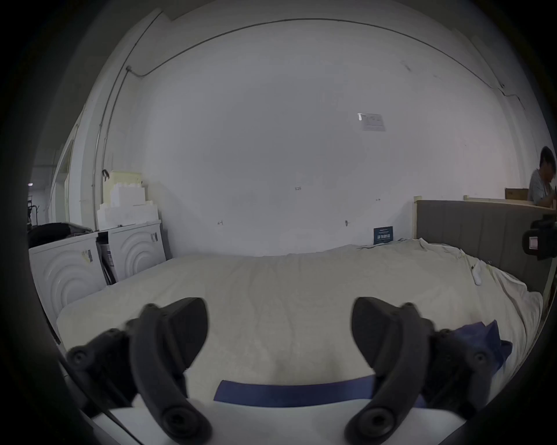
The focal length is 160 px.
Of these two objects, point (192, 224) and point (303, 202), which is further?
point (192, 224)

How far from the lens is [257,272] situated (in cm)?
84.2

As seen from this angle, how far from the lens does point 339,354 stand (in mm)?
287

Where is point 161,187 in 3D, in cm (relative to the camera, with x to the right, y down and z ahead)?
(-115.4, -35.1, 133.0)

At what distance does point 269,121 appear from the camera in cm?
112.8

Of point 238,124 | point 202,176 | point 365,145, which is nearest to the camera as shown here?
point 365,145

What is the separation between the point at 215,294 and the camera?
619 millimetres

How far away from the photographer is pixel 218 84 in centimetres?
112.6

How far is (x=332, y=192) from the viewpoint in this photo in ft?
3.740

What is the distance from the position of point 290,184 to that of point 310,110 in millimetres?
628

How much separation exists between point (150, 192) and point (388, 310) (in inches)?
76.74

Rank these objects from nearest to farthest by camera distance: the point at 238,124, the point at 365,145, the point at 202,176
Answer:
1. the point at 365,145
2. the point at 238,124
3. the point at 202,176

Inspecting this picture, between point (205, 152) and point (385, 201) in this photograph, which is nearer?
point (385, 201)

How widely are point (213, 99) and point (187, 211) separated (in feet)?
3.497

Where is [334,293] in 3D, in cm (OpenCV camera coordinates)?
(20.7, 26.4, 56.0)

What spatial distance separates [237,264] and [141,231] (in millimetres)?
861

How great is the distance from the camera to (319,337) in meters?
0.358

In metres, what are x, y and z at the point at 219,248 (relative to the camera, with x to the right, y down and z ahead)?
(-0.500, 0.211, 1.308)

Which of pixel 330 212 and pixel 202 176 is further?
pixel 202 176

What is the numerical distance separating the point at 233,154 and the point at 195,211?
58.7 centimetres

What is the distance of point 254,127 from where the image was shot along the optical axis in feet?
3.769

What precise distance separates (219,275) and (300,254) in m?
0.549

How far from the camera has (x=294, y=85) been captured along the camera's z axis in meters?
1.048
